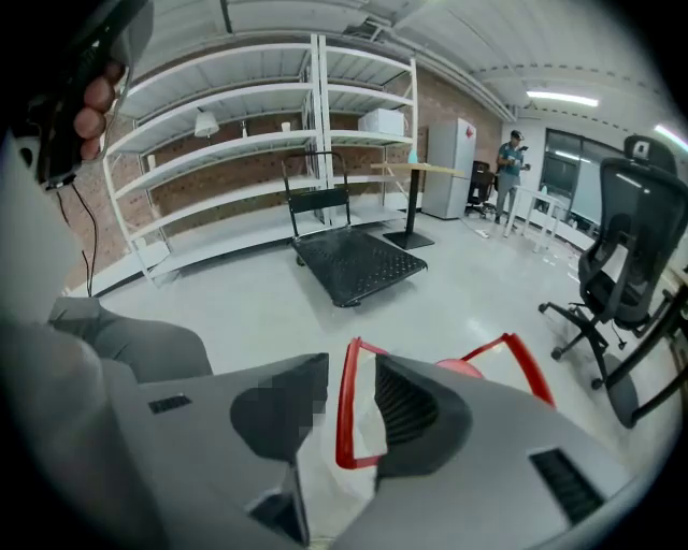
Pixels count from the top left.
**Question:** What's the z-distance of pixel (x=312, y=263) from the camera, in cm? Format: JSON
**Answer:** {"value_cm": 97.6}

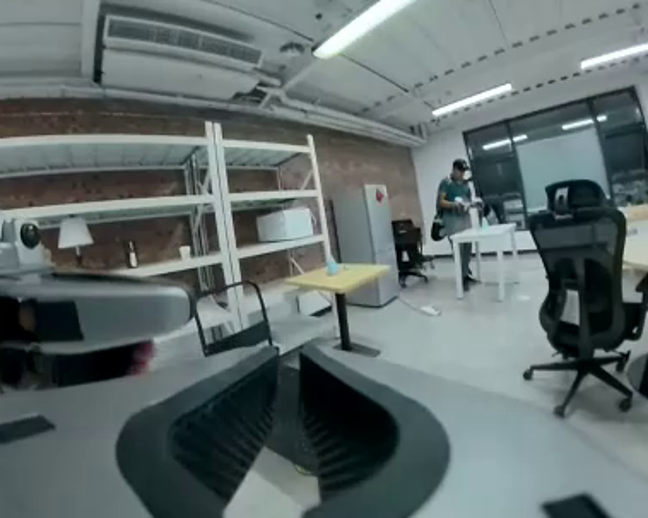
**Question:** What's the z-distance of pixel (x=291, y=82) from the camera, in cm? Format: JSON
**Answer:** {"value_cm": 235.8}

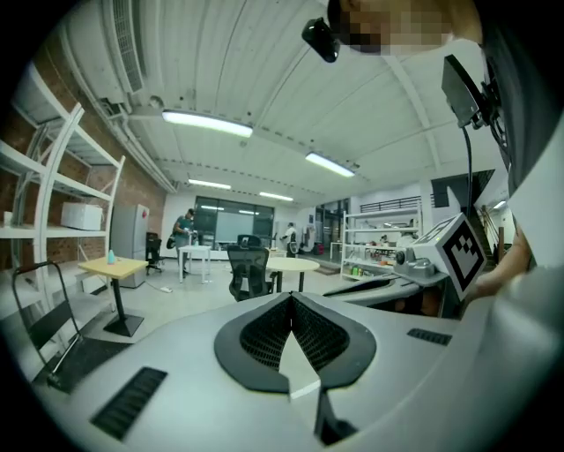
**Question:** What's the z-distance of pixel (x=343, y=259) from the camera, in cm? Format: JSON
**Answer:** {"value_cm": 363.0}

